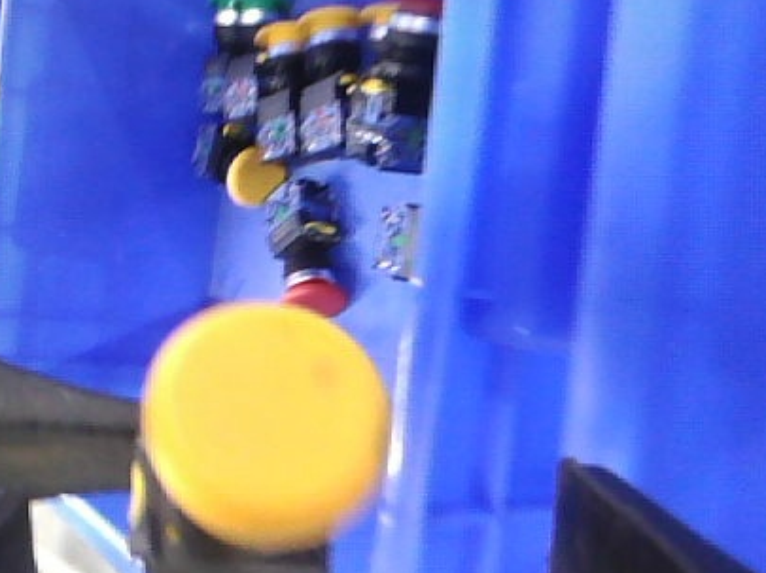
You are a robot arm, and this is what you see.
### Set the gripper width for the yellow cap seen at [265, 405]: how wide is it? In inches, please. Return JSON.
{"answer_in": 1.5}

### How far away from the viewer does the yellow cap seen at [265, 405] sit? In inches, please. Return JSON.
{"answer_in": 5.7}

